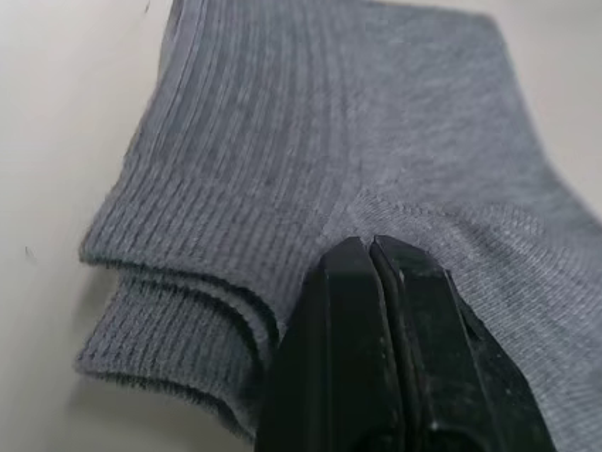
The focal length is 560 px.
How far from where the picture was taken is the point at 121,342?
0.283 ft

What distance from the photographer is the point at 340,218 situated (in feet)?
0.332

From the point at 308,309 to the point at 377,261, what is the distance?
14 mm

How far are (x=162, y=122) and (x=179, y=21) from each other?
2.4cm

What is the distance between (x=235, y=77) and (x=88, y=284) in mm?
49

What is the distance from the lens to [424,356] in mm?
63

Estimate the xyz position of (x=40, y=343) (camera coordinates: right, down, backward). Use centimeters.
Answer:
(-4.8, 2.2, -10.6)

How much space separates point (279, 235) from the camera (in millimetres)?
93

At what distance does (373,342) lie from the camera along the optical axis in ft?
0.215

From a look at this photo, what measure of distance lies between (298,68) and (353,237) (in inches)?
1.59

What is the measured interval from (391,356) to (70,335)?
6.8 centimetres

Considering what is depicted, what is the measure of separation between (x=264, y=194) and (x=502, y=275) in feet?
0.148

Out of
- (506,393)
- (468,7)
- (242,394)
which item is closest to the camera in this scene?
(506,393)

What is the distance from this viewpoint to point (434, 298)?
0.233 ft

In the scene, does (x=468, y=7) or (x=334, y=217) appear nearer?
(x=334, y=217)

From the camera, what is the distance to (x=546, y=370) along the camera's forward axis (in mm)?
93

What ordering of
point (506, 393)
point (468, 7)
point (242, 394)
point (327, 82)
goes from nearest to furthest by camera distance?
1. point (506, 393)
2. point (242, 394)
3. point (327, 82)
4. point (468, 7)

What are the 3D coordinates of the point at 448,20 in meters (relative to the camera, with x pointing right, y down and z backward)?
(0.036, -0.050, -0.133)

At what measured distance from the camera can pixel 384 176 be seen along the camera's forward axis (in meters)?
0.110

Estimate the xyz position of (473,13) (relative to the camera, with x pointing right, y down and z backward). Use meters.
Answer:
(0.043, -0.053, -0.137)

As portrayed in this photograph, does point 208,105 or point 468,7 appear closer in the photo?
point 208,105

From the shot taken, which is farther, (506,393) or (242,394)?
(242,394)

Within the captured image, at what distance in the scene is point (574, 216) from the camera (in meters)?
0.113
